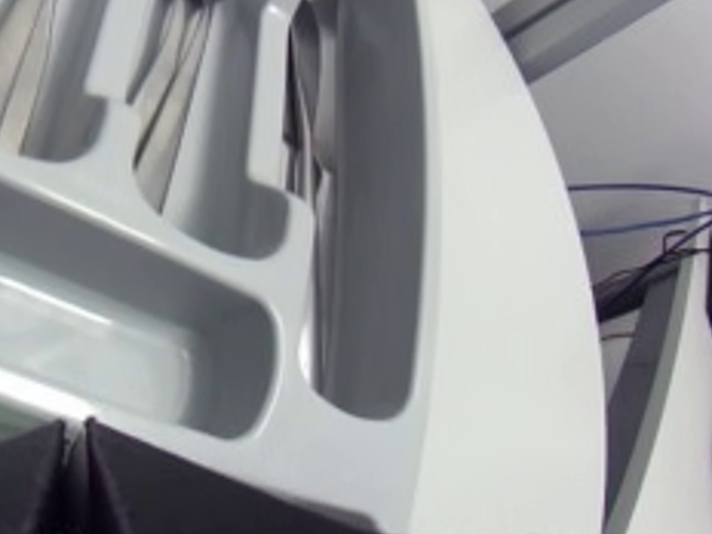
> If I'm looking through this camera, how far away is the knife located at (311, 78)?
Maybe 318 mm.
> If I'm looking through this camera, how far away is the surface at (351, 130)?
Maybe 316 mm.
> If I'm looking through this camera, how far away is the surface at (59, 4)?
Maybe 228 mm.
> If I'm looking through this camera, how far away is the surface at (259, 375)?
Maybe 200 mm.
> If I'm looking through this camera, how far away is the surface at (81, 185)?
Maybe 163 mm.
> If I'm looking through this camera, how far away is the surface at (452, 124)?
Maybe 427 mm.
